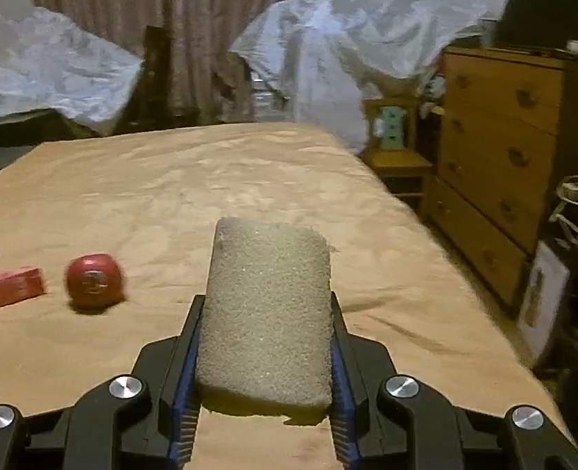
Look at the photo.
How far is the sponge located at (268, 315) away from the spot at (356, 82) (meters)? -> 2.003 meters
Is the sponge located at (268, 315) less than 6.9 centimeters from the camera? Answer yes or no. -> No
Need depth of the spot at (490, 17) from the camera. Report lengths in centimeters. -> 170.7 centimeters
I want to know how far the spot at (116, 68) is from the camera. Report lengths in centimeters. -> 209.9 centimeters
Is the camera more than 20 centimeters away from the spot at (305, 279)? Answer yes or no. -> No
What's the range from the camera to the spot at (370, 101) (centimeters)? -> 199.0 centimeters
